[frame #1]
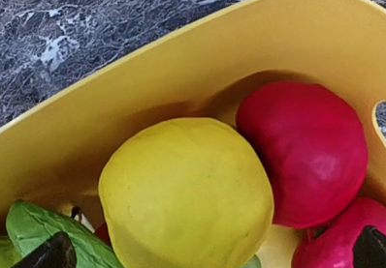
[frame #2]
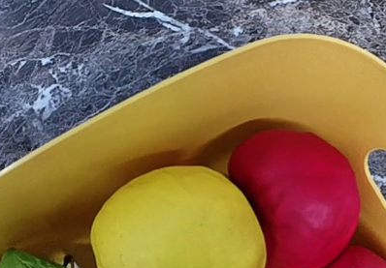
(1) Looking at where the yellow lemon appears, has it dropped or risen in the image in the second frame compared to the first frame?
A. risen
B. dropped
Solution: B. dropped
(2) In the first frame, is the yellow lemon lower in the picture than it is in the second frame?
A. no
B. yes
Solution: A. no
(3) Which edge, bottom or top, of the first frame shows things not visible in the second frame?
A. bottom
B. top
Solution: A. bottom
